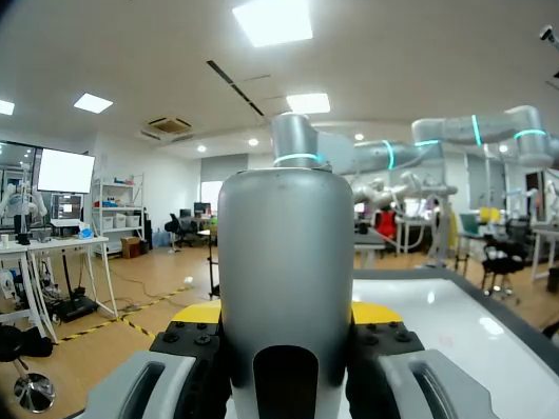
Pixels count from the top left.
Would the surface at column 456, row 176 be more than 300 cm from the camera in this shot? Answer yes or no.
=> Yes.
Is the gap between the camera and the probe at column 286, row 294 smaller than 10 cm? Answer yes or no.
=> Yes.
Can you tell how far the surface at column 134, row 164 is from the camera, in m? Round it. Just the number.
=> 4.26
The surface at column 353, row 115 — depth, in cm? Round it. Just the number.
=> 349
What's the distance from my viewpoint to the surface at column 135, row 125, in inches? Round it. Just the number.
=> 137
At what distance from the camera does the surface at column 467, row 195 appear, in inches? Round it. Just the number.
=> 156
